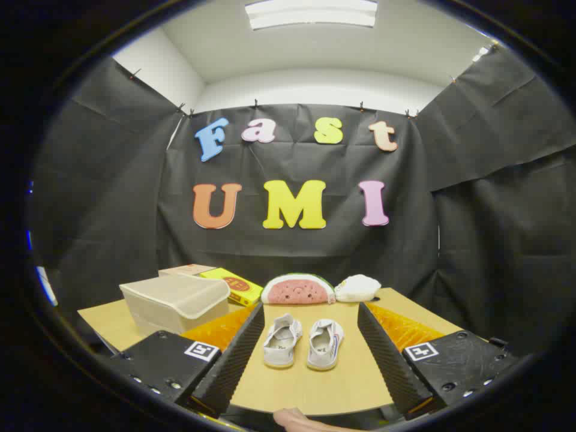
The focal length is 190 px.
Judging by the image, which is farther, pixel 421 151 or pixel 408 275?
pixel 421 151

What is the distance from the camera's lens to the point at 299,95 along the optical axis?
1.36m

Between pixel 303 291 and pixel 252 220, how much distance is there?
0.58 metres

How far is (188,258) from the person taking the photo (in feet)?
3.58

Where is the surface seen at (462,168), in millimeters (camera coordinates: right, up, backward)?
(938, 317, -698)

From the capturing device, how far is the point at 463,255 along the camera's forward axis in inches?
26.86

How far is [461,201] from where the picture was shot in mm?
731

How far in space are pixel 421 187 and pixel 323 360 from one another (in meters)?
1.18

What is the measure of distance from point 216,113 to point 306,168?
995mm

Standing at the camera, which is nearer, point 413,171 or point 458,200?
point 458,200

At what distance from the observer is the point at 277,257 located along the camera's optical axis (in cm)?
106.9

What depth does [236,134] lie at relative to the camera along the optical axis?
1248 millimetres

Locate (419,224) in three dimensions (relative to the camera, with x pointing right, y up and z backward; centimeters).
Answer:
(76.8, -5.6, -94.7)

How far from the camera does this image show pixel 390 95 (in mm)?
1276

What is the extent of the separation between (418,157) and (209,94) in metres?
2.10

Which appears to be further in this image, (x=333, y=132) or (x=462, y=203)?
(x=333, y=132)

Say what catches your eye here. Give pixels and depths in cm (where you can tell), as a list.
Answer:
- wooden table (312, 390)
- storage box (175, 302): 32.9 cm
- yellow carton (235, 285): 76.2 cm
- flat cardboard box (187, 270): 79.5 cm
- white plush (357, 288): 67.7 cm
- watermelon-slice plush (298, 290): 70.6 cm

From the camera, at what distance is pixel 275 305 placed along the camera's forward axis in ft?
2.31
